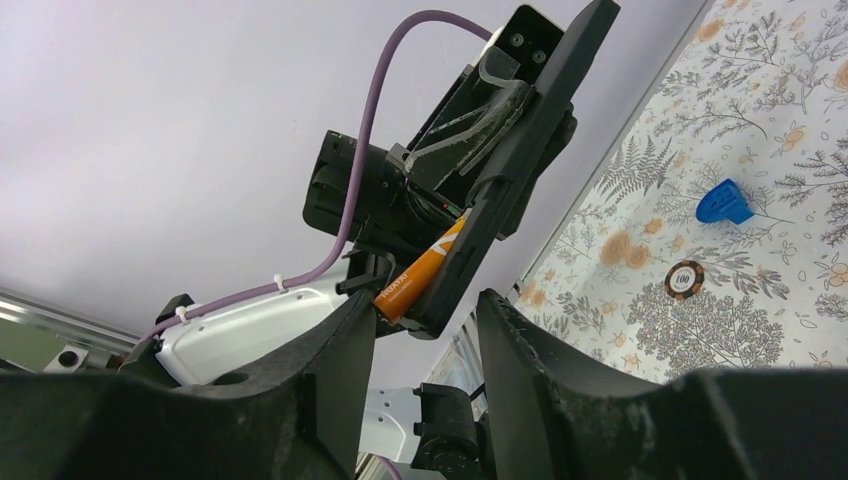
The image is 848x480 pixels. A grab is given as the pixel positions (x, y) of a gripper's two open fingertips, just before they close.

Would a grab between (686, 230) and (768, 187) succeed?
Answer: Yes

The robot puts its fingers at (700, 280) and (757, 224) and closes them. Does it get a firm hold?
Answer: No

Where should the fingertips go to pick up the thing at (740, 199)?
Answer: [[698, 234], [752, 178]]

